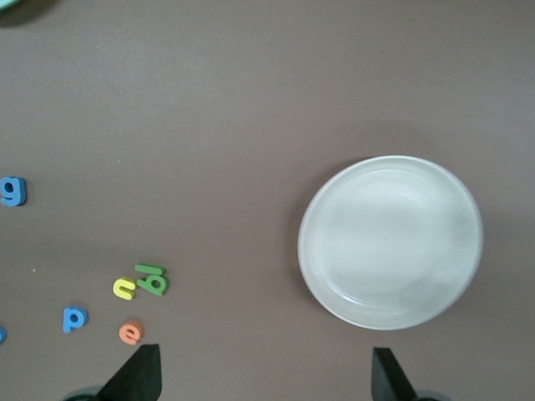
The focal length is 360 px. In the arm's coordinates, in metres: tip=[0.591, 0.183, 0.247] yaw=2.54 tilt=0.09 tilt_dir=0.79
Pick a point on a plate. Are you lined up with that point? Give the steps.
Plate: pixel (390, 248)
Going straight down, the gripper lands at: (285, 230)
Error right in the picture ≈ 0.121 m
Error up in the picture ≈ -0.021 m
Picture right, in the arm's axes = (cos(yaw), sin(yaw)) = (cos(2.54), sin(2.54)) = (-0.824, 0.566)
Picture up, in the arm's axes = (-sin(yaw), cos(yaw)) = (-0.566, -0.824)
Move = error right × picture right + error up × picture up = 0.121 × (-0.824, 0.566) + (-0.021) × (-0.566, -0.824) = (-0.088, 0.086) m
Target = tip + move = (0.591, 0.183) + (-0.088, 0.086) = (0.503, 0.269) m
Length of the move = √((-0.088)² + 0.086²) = 0.123 m
Lined up (within 0.02 m)? 0.123 ≥ 0.02, so no
